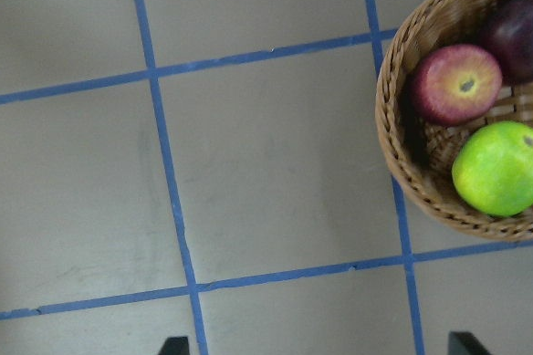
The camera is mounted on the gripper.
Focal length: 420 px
[request] Which way to the purple apple near <456, 85> from the tool tip, left or right?
[reply] right
[request] What horizontal-and-vertical displacement aligns the gripper with the green apple near <505, 167>, in inches? No need to be exact.
[reply] right 7, then up 2
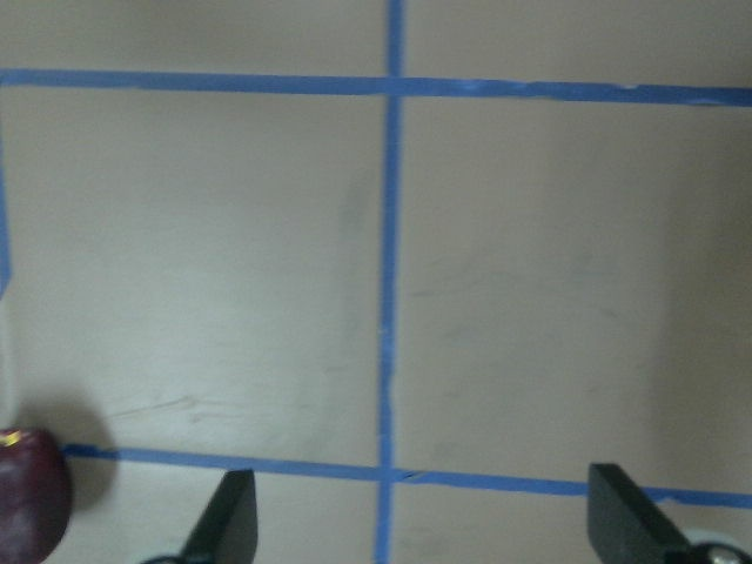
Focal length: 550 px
[request] Which way to the purple apple from the tool tip, left or right?
[reply] left
